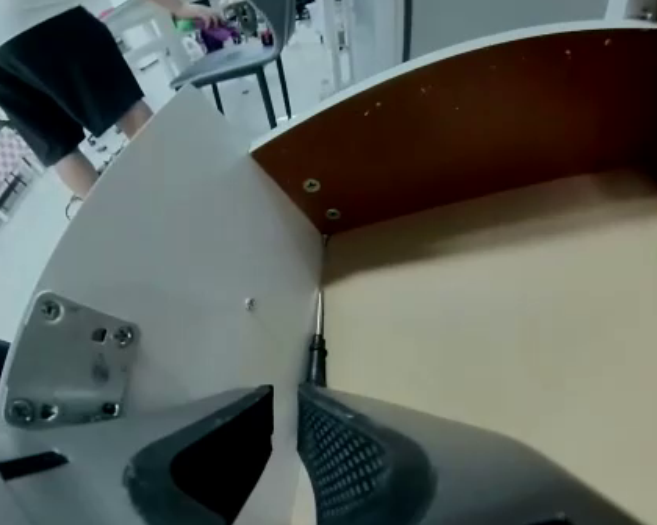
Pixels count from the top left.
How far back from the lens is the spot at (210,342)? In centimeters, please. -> Approximately 8.8 centimeters.
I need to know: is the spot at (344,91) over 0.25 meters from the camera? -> no
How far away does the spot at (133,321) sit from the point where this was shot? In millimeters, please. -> Estimated at 62 millimeters.
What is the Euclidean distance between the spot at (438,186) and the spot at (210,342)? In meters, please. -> It's about 0.161 meters.
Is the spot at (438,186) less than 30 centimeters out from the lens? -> yes
